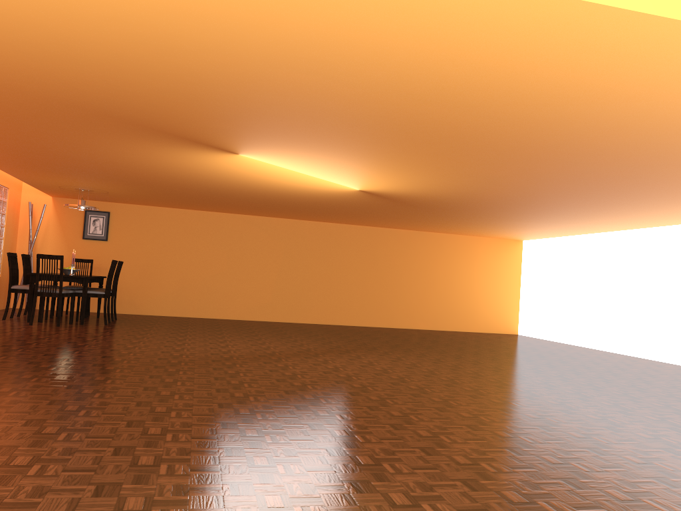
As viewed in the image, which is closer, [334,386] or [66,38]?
[66,38]

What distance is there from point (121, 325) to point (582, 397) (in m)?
5.43

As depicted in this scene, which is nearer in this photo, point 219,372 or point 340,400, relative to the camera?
point 340,400

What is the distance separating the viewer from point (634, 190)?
5298mm

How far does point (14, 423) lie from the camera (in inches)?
100

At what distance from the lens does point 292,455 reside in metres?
2.36

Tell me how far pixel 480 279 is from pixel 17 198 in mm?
7626

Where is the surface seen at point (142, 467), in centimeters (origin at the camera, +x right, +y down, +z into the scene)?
(-70, 75, 210)

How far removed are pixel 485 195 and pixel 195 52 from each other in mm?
4076

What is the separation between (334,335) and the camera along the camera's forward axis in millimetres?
8005

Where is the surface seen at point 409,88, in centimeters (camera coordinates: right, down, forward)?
(35, -85, 301)

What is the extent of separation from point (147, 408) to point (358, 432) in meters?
1.09

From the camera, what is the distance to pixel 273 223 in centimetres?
975

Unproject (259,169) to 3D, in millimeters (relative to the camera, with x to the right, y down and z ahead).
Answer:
(-757, -807, 5523)

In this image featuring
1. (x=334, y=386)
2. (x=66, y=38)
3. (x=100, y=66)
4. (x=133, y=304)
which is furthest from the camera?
(x=133, y=304)

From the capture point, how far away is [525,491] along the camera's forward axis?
212 cm

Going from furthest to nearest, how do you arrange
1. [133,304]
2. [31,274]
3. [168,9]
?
[133,304] → [31,274] → [168,9]

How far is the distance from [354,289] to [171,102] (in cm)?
678

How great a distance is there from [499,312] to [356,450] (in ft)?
28.3

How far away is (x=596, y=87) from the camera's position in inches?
111

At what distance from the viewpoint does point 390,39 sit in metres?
2.43

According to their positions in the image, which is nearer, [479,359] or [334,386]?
[334,386]

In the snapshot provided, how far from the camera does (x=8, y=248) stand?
8.50m
